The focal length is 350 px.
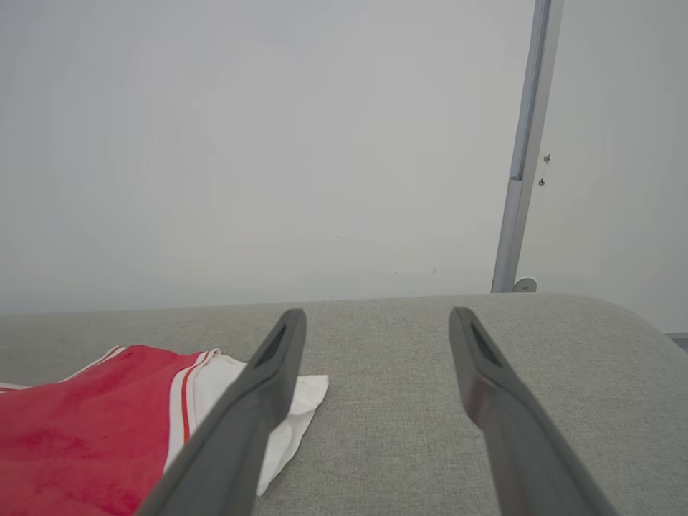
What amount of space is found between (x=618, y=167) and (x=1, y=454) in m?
0.831

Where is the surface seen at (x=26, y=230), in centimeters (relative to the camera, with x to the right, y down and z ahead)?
(-47.6, -4.1, 55.6)

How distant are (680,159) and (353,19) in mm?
603

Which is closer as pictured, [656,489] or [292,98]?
[656,489]

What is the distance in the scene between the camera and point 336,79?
481 millimetres

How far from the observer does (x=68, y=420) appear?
9.60 inches

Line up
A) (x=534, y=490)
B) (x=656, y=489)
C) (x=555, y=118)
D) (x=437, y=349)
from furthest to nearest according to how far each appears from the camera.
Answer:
(x=555, y=118) > (x=437, y=349) > (x=656, y=489) > (x=534, y=490)

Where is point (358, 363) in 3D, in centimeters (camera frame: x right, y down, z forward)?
(1.3, 9.4, 30.7)

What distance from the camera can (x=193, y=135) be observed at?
1.663 feet

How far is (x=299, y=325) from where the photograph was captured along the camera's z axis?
9.7cm

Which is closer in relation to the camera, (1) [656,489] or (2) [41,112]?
(1) [656,489]

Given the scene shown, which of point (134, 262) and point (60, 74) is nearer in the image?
point (60, 74)

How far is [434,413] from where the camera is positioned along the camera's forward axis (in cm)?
25.2

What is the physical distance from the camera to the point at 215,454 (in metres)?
0.061

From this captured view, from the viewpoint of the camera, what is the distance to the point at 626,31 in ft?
1.632

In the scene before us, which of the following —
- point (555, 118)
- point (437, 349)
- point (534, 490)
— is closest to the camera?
point (534, 490)

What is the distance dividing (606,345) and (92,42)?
2.240 ft

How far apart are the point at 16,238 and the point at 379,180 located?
55.6cm

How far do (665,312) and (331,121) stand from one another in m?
0.815

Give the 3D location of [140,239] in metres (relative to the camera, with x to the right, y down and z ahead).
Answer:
(-0.308, -0.027, 0.564)

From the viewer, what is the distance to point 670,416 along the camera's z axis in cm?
23.9

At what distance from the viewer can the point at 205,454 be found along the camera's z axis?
60mm

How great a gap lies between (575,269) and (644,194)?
0.174 meters
